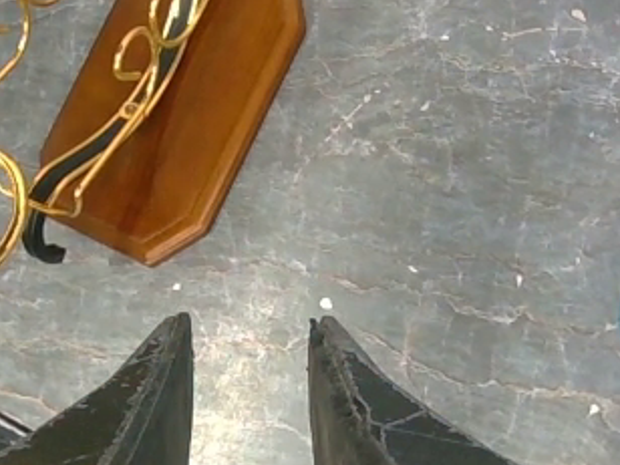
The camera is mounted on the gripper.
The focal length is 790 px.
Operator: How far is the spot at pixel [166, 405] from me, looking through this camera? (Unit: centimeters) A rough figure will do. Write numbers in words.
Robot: Ten centimetres.
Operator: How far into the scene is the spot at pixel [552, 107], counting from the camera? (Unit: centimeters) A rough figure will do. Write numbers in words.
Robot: Forty-six centimetres.
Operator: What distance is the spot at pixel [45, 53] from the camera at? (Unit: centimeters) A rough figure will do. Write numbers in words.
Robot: Fifty-six centimetres.
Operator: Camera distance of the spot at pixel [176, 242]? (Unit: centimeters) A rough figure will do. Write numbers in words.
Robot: Forty-nine centimetres.
